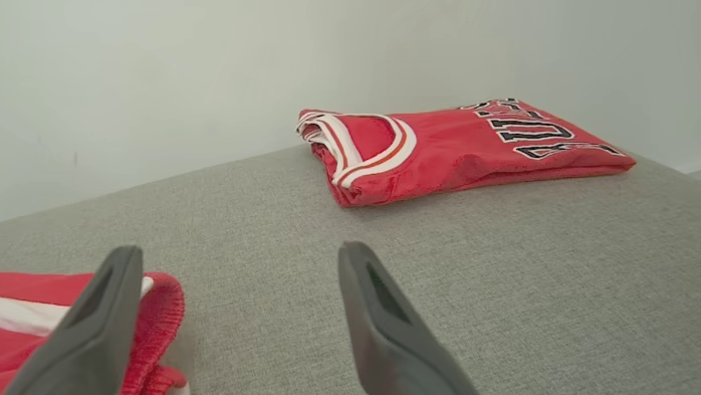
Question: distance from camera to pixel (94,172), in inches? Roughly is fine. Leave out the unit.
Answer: 24

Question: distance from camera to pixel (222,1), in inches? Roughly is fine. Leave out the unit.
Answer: 24

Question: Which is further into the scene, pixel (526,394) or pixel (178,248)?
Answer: pixel (178,248)

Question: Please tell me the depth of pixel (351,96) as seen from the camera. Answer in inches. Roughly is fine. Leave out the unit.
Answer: 28

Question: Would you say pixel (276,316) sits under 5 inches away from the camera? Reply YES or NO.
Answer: NO.

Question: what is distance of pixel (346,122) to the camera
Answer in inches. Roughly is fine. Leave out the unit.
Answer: 17

